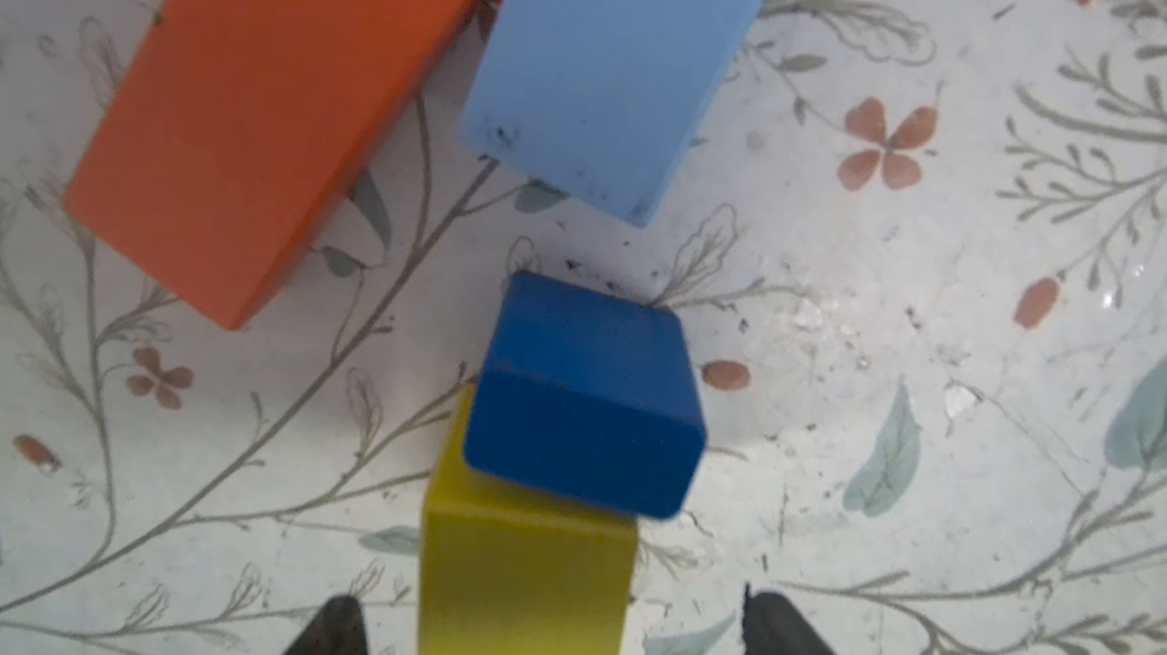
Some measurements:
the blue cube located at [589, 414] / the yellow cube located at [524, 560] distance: 0.024 meters
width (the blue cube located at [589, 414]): 0.029 meters
